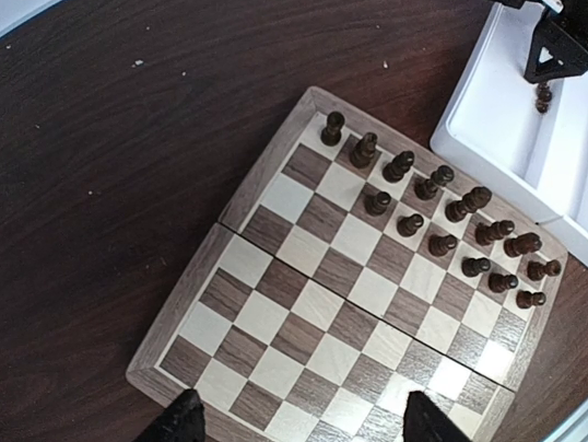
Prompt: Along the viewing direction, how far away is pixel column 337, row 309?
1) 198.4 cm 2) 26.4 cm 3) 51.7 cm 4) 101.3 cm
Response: 2) 26.4 cm

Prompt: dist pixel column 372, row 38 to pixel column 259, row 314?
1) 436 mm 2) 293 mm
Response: 2) 293 mm

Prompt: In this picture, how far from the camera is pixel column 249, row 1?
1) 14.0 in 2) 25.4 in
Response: 1) 14.0 in

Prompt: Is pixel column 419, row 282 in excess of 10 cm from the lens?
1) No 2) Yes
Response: 2) Yes

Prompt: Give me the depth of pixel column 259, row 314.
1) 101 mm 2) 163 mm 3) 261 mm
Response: 3) 261 mm

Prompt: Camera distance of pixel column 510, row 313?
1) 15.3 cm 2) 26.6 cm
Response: 2) 26.6 cm

